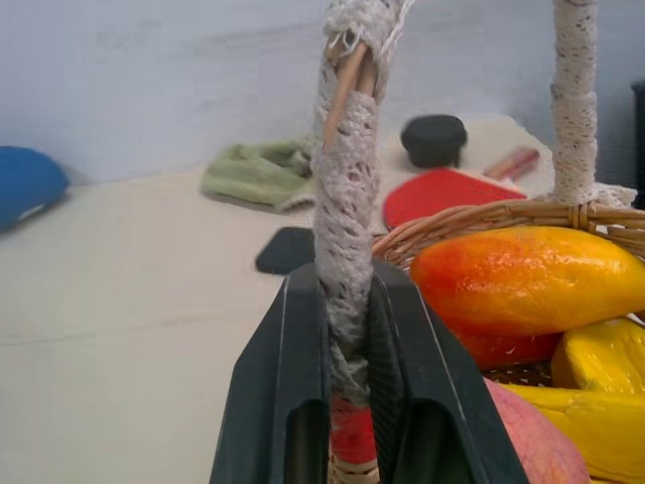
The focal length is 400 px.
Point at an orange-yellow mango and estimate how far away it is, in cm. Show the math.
Pixel: (524, 278)
Edges: (527, 227), (527, 336)
Size in the image = 336 - 227 = 109 px
Actual size ≈ 5.3 cm
Distance = focal length · actual size / size in the image = 400 · 5.3 / 109 = 19.4 cm
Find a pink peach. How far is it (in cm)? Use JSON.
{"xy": [534, 448], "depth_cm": 12.4}
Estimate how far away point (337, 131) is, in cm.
7.5
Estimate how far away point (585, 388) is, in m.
0.165
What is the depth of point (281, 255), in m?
0.422
